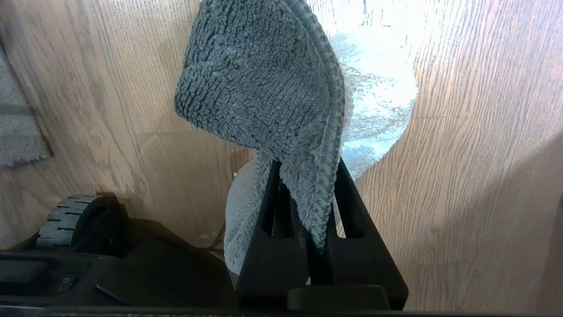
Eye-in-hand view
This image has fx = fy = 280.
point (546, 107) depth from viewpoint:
434 millimetres
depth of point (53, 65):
426 millimetres
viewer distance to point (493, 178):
486 millimetres
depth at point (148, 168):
492 millimetres
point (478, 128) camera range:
454 millimetres
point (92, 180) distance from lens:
504 millimetres
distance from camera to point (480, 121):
449 millimetres
